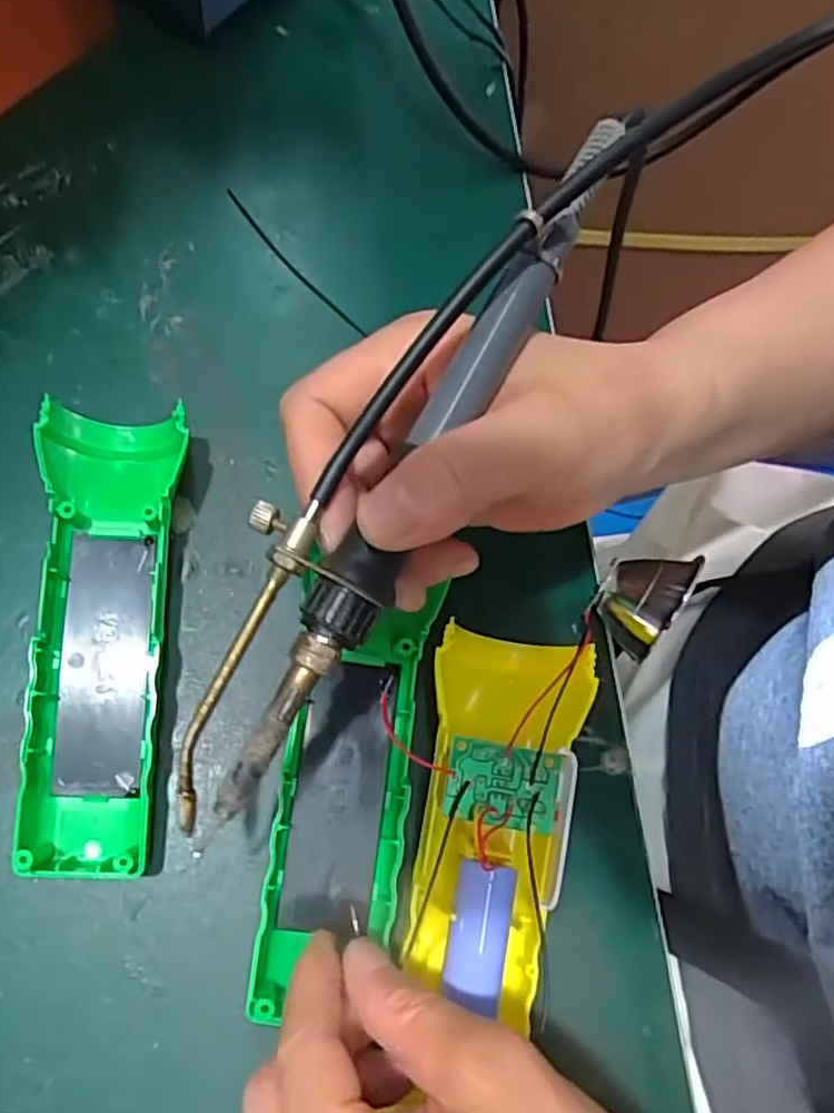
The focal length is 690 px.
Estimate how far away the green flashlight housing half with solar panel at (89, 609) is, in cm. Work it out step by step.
Endpoints: (111, 423), (89, 879)
Real size: about 16.2 cm
Size in pixels = sqrt((111 - 89)^2 + (879 - 423)^2) = 457 px
Depth = focal length * real size / size in pixels = 690 * 16.2 / 457 = 24.5 cm
